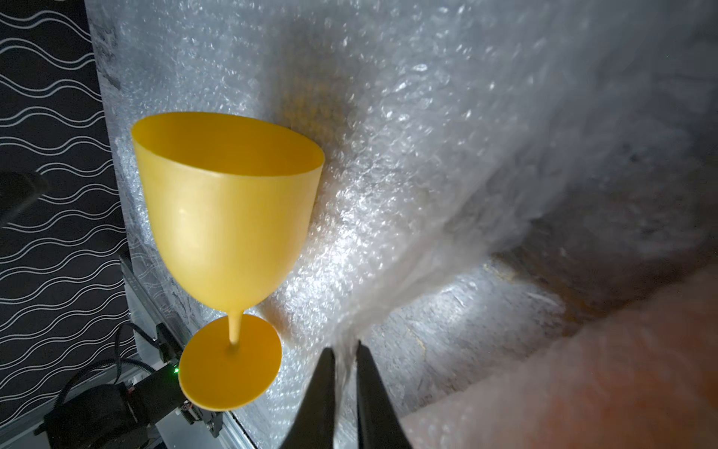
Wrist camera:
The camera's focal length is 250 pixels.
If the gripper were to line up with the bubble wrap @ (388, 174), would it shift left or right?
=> right
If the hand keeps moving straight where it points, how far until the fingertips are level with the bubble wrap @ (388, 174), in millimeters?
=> 62
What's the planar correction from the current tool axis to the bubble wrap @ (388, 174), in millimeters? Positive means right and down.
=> (18, -51)
